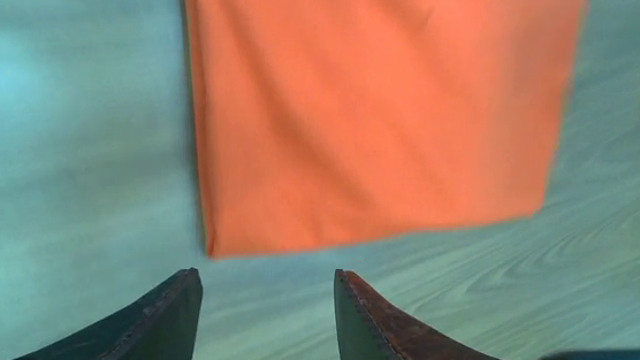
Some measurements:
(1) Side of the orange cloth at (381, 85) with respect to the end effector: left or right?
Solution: Right, as far as I can tell.
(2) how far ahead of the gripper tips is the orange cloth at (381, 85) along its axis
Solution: 10.9 cm ahead.
